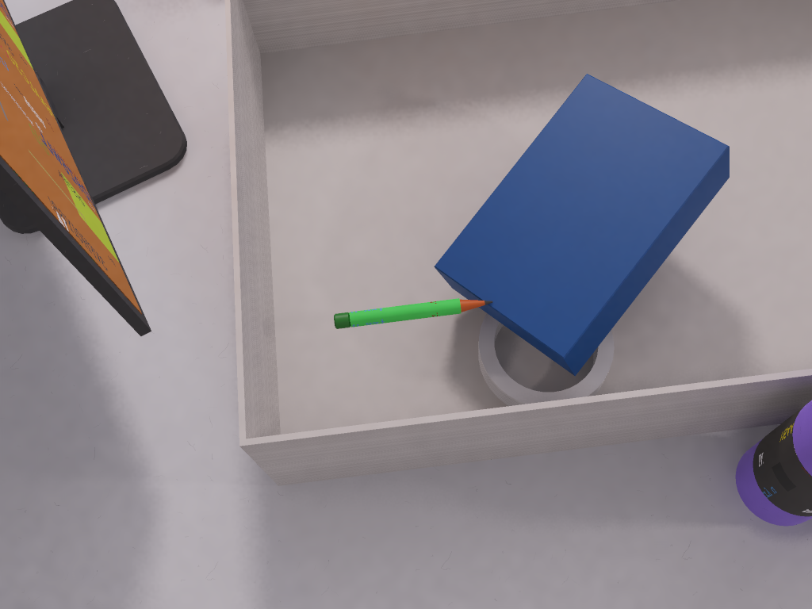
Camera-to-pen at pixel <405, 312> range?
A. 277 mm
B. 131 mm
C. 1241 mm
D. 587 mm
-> D.
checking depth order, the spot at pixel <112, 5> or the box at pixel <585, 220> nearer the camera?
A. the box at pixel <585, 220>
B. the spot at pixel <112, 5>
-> A.
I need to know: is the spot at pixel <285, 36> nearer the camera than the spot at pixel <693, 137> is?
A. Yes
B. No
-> B.
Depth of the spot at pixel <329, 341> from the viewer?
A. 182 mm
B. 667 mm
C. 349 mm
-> B.
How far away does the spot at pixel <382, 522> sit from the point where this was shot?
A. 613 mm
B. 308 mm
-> A.
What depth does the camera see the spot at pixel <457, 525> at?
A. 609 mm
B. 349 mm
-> A.
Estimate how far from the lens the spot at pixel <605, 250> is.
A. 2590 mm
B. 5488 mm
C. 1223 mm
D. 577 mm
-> D.
